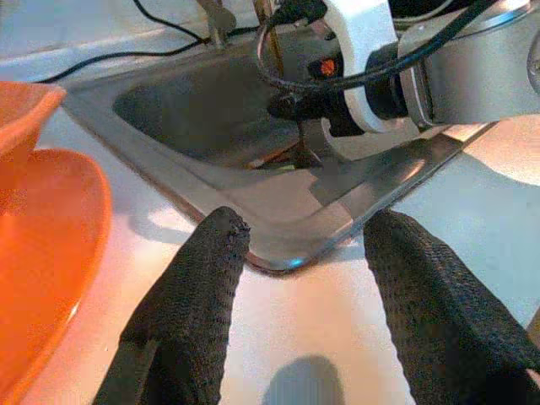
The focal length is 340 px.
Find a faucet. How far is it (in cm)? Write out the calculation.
Pixel: (222, 20)
Endpoints: (208, 25), (234, 16)
Size in pixels = sqrt((234 - 208)^2 + (25 - 16)^2) = 28 px
True size ≈ 4.0 cm
Depth = focal length * true size / size in pixels = 340 * 4.0 / 28 = 48.6 cm
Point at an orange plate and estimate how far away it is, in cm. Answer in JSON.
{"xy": [55, 223], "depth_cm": 16.7}
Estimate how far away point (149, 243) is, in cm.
16.0
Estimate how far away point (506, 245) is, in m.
0.140
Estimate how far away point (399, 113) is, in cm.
20.6
